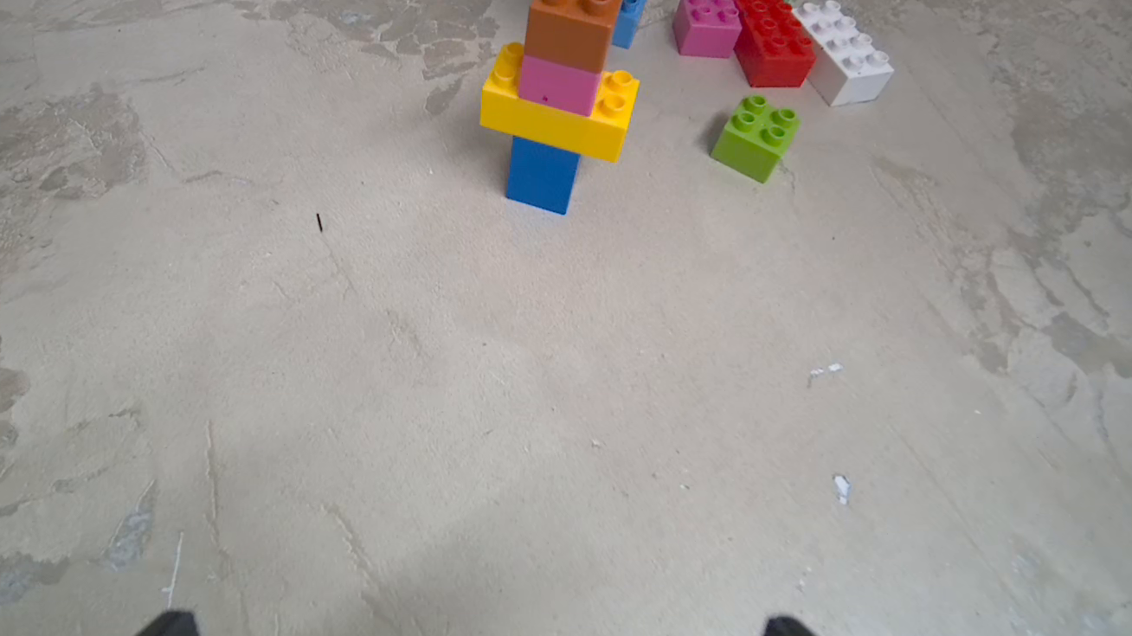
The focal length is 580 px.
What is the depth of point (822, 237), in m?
0.29
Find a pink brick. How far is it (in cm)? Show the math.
Pixel: (708, 22)
Edges: (673, 23), (742, 25)
Apparent size = √((742 − 673)² + (25 − 23)²) = 69 px
True size ≈ 4.0 cm
Depth = focal length × true size / apparent size = 580 × 4.0 / 69 = 33.6 cm
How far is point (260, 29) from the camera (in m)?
0.35
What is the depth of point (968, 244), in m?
0.29
